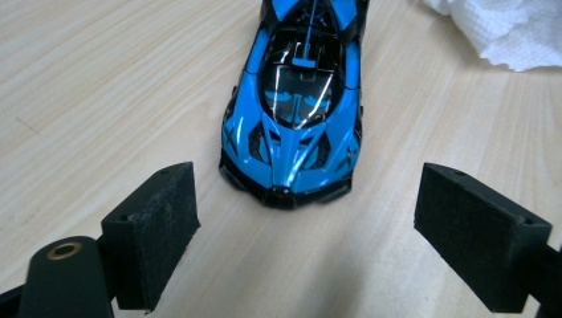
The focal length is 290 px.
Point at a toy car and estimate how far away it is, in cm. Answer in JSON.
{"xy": [292, 122], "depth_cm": 13.9}
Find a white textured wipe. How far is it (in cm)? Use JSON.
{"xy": [512, 28], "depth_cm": 18.5}
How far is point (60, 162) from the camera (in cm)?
14.8
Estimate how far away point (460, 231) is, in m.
0.078
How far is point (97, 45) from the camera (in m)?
0.192
